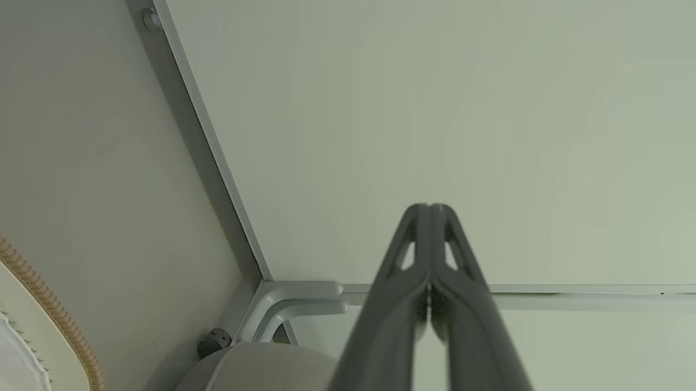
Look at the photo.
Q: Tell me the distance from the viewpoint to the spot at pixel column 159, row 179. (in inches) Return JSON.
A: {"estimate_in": 30.0}
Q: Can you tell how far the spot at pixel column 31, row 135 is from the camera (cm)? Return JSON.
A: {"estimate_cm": 54.9}
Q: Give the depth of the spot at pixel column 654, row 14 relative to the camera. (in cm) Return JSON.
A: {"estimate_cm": 49.8}
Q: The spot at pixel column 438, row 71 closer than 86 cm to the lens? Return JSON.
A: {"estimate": true}
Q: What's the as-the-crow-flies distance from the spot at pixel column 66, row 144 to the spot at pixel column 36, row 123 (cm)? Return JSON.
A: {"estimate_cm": 4.7}
